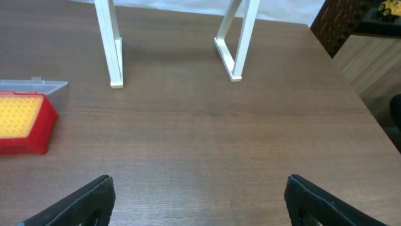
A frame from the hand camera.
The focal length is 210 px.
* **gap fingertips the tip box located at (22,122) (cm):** 33.9
